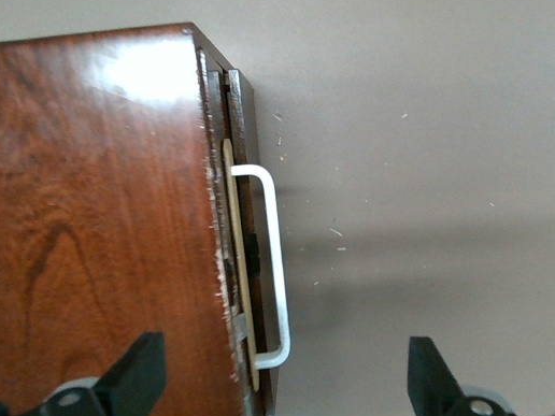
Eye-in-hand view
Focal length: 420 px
the depth at point <150, 319>? Tell me briefly.
In this image, the depth of point <150, 319> is roughly 28.2cm.
the depth at point <498, 105>? Tell me briefly.
In this image, the depth of point <498, 105> is roughly 44.4cm.
the depth at point <444, 286>? Tell me briefly.
In this image, the depth of point <444, 286> is roughly 47.9cm.
the depth at point <16, 374>? Tell me briefly.
In this image, the depth of point <16, 374> is roughly 29.2cm.
the depth at point <116, 99>? Tell me briefly.
In this image, the depth of point <116, 99> is roughly 26.0cm.
the depth at point <158, 362>? Tell me briefly.
In this image, the depth of point <158, 362> is roughly 15.0cm.
